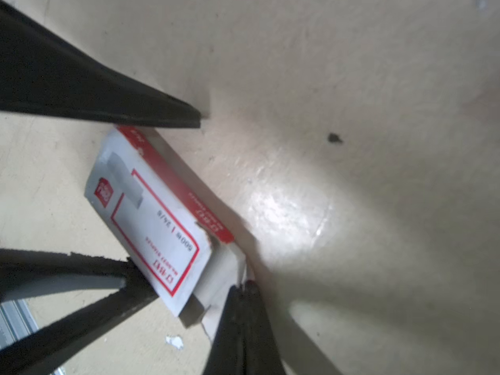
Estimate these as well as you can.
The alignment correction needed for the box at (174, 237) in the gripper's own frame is 2.5 centimeters to the left and 1.3 centimeters up.
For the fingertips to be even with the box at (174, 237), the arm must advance 1.7 centimeters.
